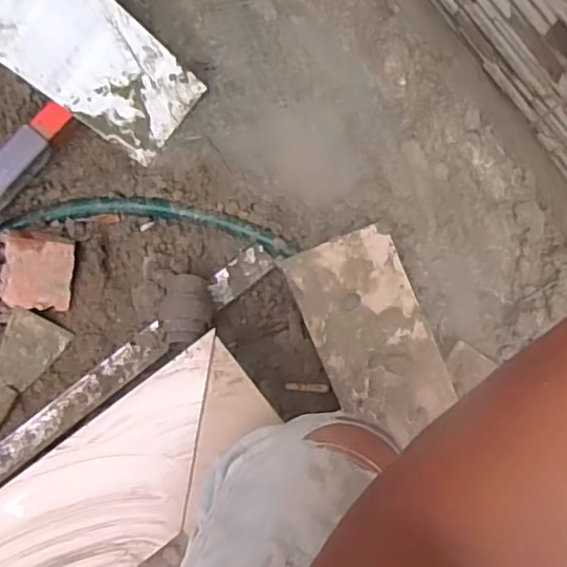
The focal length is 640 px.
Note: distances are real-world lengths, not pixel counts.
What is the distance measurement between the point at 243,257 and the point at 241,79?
0.199 m

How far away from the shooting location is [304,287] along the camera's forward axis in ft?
2.226

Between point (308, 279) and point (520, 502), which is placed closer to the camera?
point (520, 502)

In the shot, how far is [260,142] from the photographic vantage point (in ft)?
2.320

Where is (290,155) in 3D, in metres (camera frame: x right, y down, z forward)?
(0.008, -0.141, 0.708)

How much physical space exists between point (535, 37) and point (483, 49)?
0.235ft

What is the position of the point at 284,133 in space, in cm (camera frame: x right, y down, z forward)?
(0.1, -16.6, 71.1)

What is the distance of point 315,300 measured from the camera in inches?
26.68

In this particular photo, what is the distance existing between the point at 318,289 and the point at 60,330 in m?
0.282

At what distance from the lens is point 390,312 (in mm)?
681

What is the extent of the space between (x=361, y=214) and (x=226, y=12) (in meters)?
0.272

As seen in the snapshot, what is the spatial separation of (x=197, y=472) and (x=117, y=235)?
299 millimetres

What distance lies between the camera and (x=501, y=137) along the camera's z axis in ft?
2.224

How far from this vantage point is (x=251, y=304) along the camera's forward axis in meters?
0.713

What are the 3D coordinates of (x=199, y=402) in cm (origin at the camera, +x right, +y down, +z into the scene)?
(-7.1, 10.2, 54.1)

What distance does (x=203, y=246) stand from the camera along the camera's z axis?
70.8 cm

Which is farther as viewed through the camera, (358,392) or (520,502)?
(358,392)

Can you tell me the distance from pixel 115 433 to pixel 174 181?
287 mm

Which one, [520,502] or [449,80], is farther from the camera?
[449,80]

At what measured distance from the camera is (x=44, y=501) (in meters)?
0.534

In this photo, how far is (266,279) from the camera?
715mm
